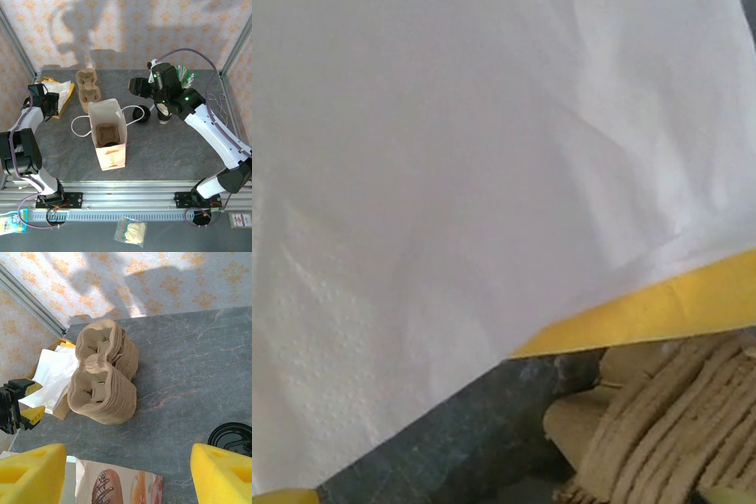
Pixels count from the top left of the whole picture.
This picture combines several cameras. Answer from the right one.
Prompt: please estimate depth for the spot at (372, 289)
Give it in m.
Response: approximately 0.119m

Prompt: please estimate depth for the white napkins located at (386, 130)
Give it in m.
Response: approximately 0.124m

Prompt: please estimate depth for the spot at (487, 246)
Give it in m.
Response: approximately 0.143m

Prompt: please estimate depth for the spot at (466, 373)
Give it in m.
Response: approximately 0.138m

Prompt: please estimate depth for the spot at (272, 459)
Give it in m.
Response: approximately 0.105m

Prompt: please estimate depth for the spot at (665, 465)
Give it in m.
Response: approximately 0.220m

